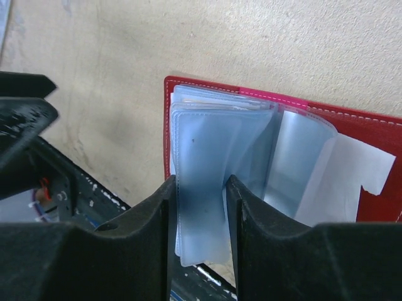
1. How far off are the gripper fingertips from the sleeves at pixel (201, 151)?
2.7 cm.
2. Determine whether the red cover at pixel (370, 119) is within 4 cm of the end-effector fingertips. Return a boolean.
False
